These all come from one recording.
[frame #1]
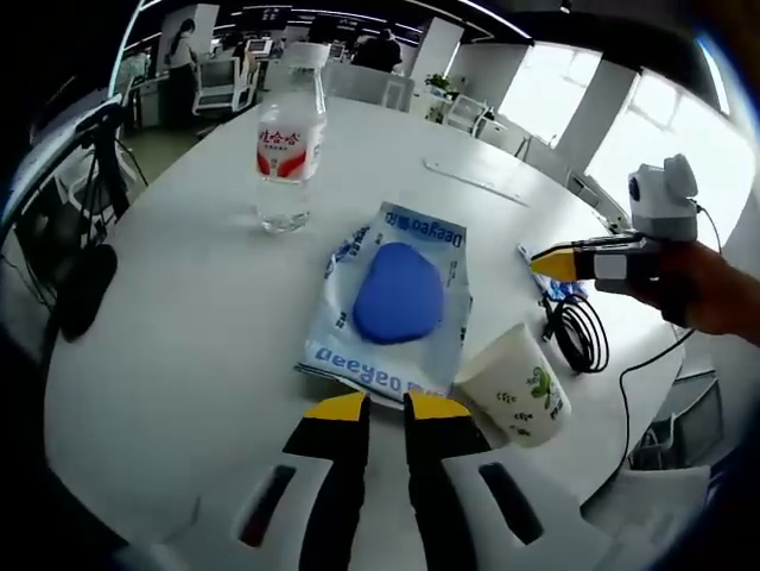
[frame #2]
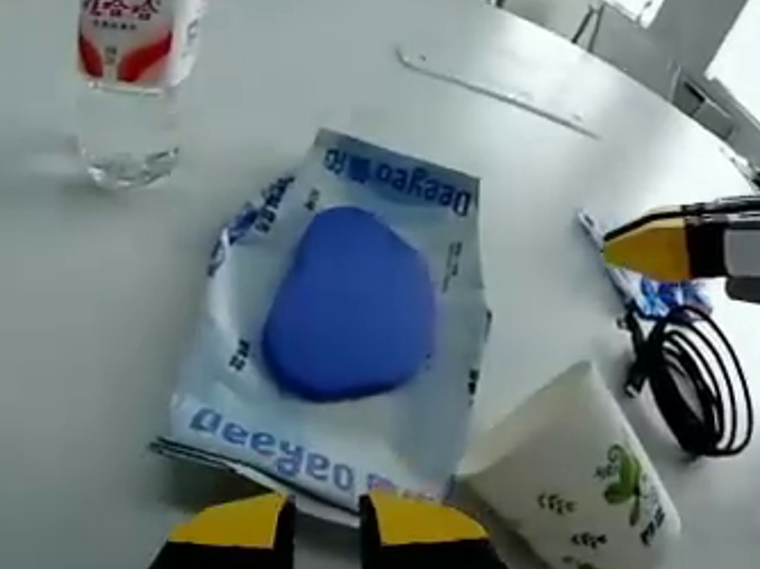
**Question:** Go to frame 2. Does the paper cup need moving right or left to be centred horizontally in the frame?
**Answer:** Left

